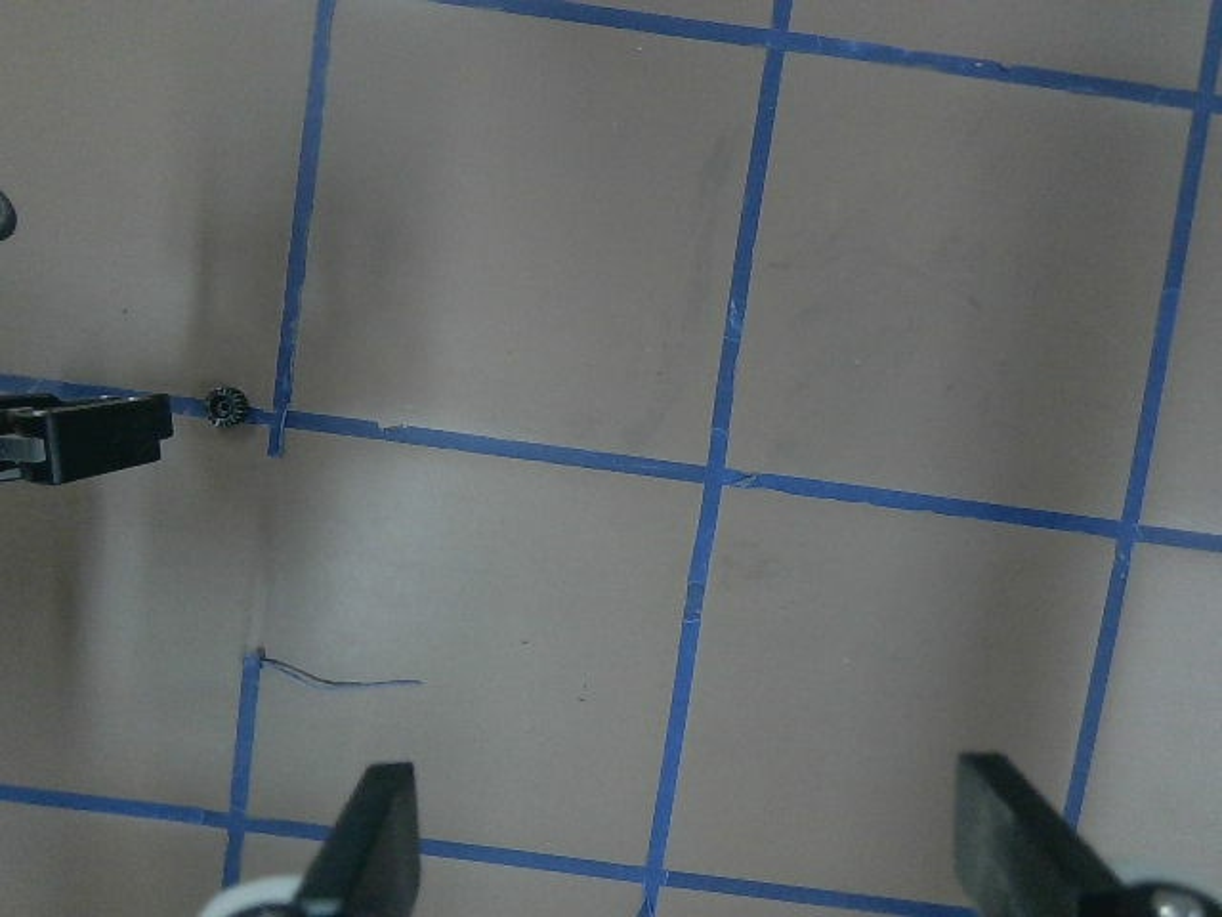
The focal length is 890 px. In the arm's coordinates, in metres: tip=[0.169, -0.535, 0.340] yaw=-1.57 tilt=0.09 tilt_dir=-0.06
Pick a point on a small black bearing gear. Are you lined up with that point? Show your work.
Small black bearing gear: pixel (226, 405)
Where the gripper would land: (635, 544)
Error right in the picture ≈ -0.227 m
Error up in the picture ≈ 0.082 m
Picture right, in the arm's axes = (cos(yaw), sin(yaw)) = (cos(-1.57), sin(-1.57)) = (0.001, -1.000)
Picture up, in the arm's axes = (-sin(yaw), cos(yaw)) = (1.000, 0.001)
Move = error right × picture right + error up × picture up = -0.227 × (0.001, -1.000) + 0.082 × (1.000, 0.001) = (0.082, 0.227) m
New position = tip + move = (0.169, -0.535) + (0.082, 0.227) = (0.251, -0.308) m
Distance to move = √(0.082² + 0.227²) = 0.241 m
Lined up (within 0.02 m)? 0.241 ≥ 0.02, so no
